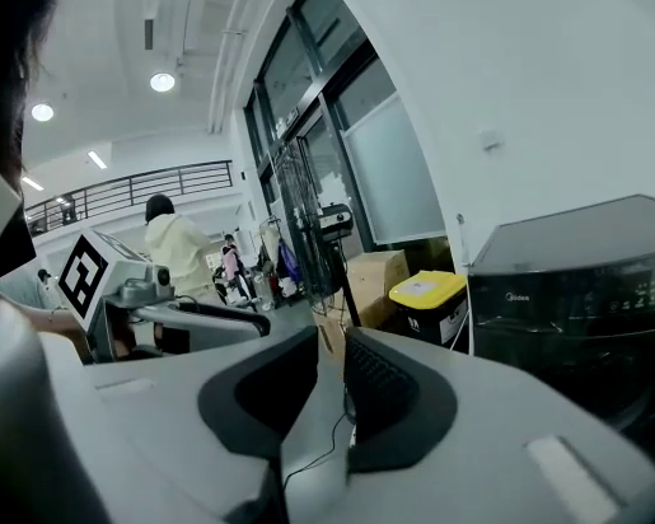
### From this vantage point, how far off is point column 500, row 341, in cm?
33.1 cm

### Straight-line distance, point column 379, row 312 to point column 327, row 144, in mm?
1921 mm

